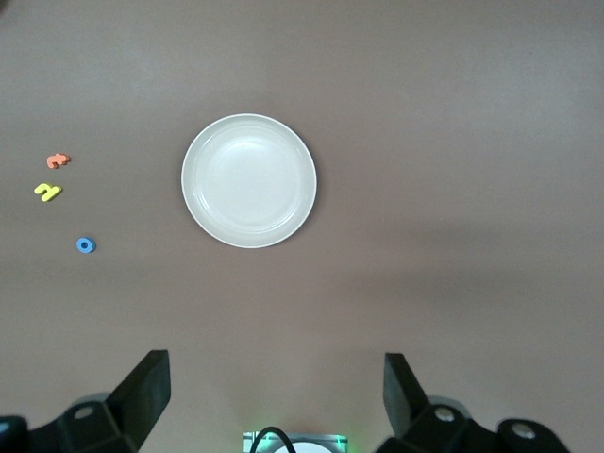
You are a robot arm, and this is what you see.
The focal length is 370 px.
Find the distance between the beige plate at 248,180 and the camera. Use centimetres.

55.8 centimetres

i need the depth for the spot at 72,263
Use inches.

23.4 inches

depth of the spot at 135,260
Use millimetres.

595 millimetres

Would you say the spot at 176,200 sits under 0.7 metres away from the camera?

yes

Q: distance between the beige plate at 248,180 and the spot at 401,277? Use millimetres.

294 millimetres

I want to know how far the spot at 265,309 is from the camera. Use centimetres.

61.7 centimetres

